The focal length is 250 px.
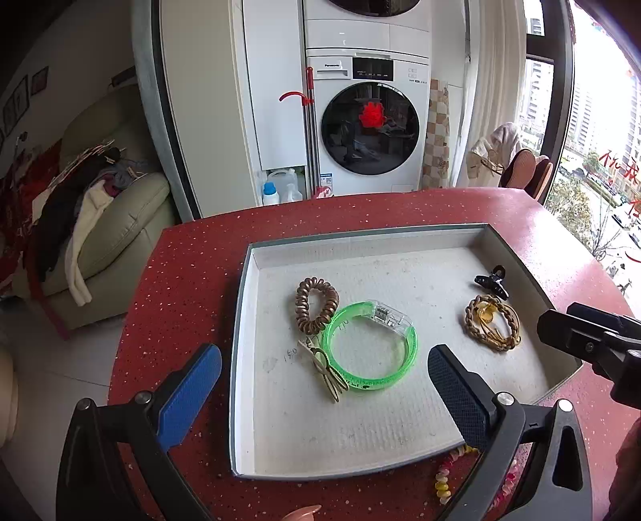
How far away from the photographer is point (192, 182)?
83.8cm

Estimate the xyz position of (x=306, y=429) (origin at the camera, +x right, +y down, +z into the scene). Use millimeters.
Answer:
(-12, 109, 149)

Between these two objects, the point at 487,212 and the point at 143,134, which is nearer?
the point at 487,212

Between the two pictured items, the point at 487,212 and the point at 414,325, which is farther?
the point at 487,212

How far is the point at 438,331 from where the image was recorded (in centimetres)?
19.8

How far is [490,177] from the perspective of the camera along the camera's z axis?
2.753ft

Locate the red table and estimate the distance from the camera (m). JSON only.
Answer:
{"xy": [180, 280], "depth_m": 0.267}

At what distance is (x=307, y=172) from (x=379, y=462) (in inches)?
45.38

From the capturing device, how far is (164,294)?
0.25 metres

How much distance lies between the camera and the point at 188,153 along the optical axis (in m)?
0.75

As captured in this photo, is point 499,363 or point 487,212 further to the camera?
point 487,212

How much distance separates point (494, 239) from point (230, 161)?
87.7cm

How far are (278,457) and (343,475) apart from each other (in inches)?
2.18

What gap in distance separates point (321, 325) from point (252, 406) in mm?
84

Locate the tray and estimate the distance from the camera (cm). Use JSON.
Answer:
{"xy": [360, 240], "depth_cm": 25.6}

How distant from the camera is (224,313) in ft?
0.76

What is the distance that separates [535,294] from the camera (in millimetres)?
188

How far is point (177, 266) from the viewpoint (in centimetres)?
28.6

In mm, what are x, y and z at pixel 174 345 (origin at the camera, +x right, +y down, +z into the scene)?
(-147, 71, 205)
